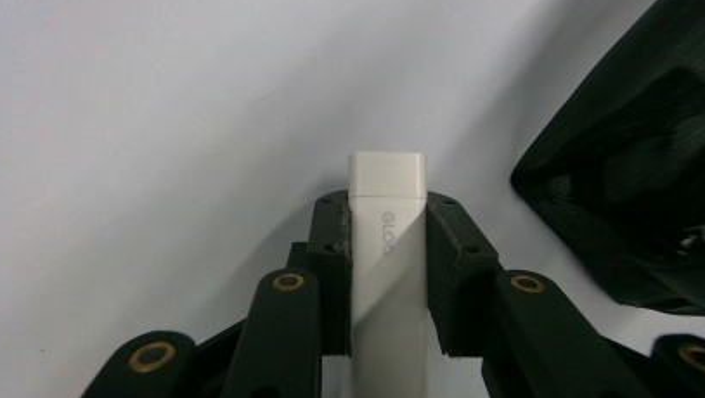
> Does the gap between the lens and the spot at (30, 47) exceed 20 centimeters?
Nope.
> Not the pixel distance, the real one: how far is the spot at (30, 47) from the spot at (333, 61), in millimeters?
About 104 millimeters.
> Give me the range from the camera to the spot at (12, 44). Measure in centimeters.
About 12.8 centimeters.
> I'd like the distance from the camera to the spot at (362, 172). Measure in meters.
About 0.090 meters.
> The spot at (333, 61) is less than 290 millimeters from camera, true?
Yep.
